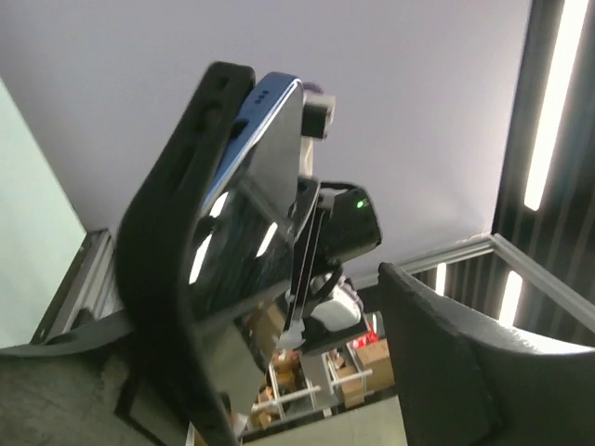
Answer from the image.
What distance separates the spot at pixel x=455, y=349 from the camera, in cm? 7.7
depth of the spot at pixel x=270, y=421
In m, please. 4.076
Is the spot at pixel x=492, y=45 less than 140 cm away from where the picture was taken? yes
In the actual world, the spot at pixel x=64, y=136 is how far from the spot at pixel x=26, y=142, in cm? 9.6
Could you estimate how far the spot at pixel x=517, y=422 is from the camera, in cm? 6.0
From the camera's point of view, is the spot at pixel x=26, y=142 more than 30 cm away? yes
